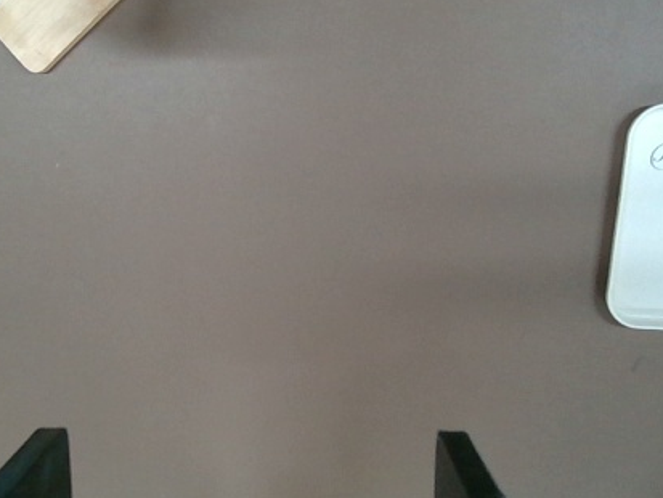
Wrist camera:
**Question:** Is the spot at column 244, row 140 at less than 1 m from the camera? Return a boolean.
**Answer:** true

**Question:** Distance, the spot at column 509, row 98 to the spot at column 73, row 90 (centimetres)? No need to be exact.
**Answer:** Somewhere around 43 cm.

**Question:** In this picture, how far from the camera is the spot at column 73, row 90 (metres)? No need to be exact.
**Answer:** About 0.60 m from the camera.

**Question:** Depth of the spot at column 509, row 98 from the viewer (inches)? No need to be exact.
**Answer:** Around 24 in.

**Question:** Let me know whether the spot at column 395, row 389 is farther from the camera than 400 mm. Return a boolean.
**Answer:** true

